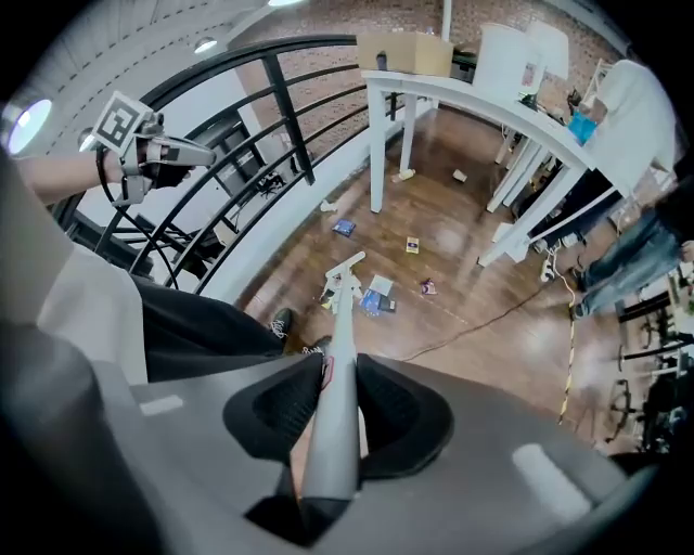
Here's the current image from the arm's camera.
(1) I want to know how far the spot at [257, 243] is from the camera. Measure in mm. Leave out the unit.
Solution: 903
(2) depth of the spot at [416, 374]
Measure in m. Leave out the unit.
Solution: 0.064
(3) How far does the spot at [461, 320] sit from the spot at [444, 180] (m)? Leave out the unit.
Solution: 1.069
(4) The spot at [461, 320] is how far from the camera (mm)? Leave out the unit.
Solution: 705
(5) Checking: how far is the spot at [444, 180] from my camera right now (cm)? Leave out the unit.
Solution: 108.3
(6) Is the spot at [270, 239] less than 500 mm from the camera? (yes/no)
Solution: no
